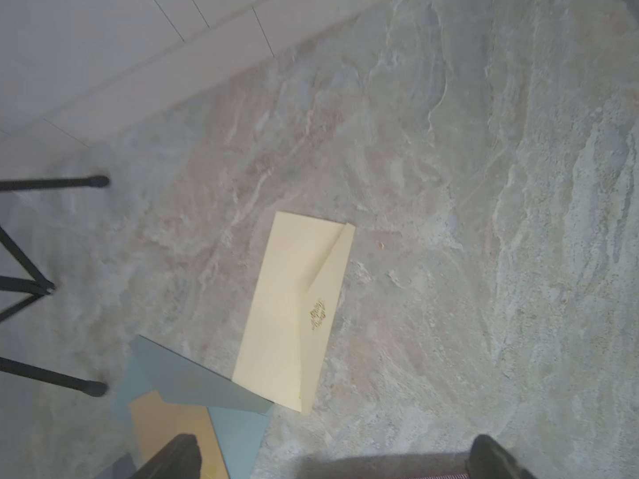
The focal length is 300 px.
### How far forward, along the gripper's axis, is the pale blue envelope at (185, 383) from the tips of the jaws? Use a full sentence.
The forward distance from the fingertips along the approach axis to the pale blue envelope at (185, 383) is 23.6 cm.

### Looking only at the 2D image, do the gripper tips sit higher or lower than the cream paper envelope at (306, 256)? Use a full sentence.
In the 2D image, the gripper tips appear lower than the cream paper envelope at (306, 256).

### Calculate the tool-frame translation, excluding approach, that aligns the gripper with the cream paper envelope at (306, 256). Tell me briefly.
Shift 3.4 cm left and 6.3 cm down.

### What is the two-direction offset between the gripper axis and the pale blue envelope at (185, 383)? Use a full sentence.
It's 19.7 cm left and 21.1 cm down in the gripper's frame.

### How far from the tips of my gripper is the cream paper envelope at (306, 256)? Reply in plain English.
Distance from the fingertips to the cream paper envelope at (306, 256): 30.5 cm.

